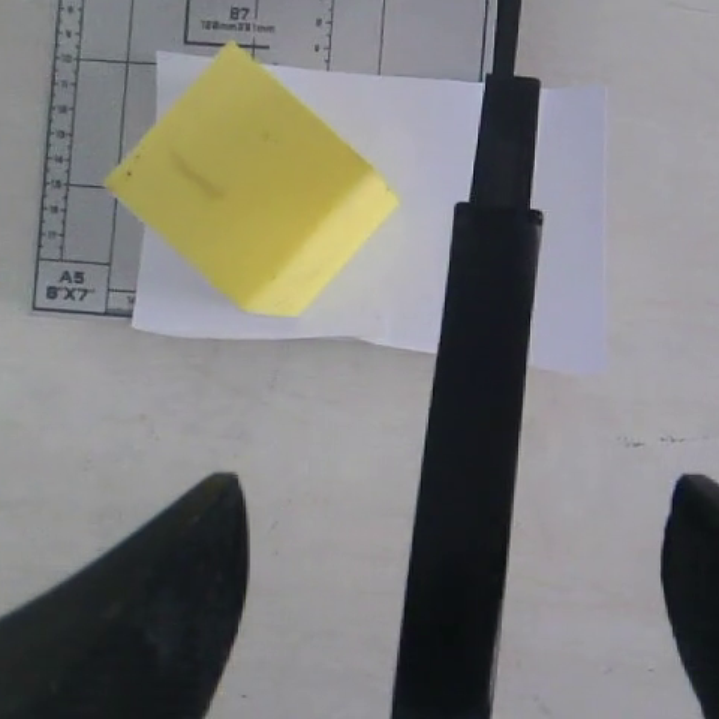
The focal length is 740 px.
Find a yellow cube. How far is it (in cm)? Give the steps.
Pixel: (249, 180)
Edges: (168, 113), (340, 268)
Size in pixels = √((340 − 168)² + (268 − 113)²) = 232 px
True size ≈ 7.7 cm
Depth = focal length × true size / size in pixels = 740 × 7.7 / 232 = 24.6 cm
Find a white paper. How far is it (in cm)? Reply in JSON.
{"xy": [571, 225], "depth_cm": 28.0}
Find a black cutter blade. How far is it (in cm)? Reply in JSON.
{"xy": [481, 451], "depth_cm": 14.3}
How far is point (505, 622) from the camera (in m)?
0.317
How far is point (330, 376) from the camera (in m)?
0.323
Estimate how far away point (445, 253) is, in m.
0.280
